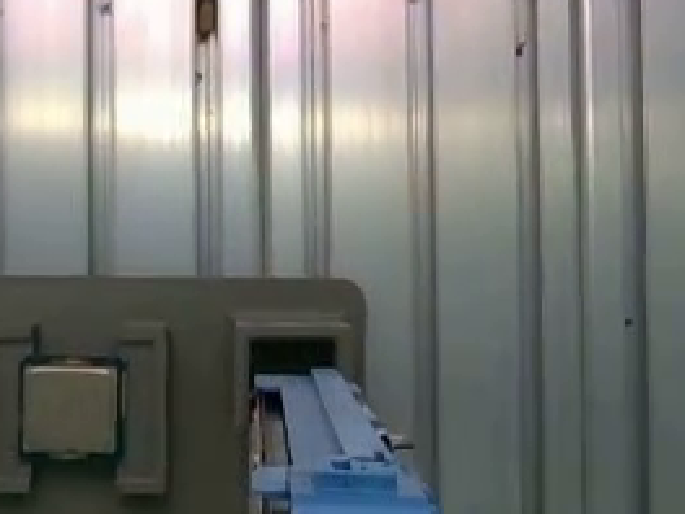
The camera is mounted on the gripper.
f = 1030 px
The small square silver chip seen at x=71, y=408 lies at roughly 14.0 inches from the camera.
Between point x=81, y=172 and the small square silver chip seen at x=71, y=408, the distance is 3.4 inches.
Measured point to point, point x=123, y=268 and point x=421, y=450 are 5.1 inches apart.
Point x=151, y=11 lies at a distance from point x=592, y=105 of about 6.7 inches.
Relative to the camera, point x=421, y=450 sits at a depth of 15.2 inches.
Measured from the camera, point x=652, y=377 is 15.7 inches away.
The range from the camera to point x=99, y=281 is 14.6 inches.
